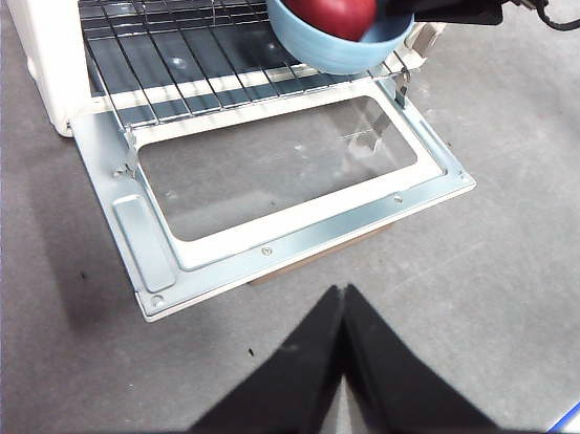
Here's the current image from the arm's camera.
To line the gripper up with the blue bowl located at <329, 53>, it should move 1.1 centimetres to the left and 3.7 centimetres up.
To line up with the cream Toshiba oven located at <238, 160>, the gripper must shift left.
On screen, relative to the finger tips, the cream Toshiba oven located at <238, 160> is higher.
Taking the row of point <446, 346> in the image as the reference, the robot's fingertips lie above it.
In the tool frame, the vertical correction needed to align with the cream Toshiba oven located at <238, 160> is 5.8 centimetres down.
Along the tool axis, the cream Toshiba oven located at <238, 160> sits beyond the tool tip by 29.6 centimetres.
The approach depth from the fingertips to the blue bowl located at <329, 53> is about 26.2 centimetres.
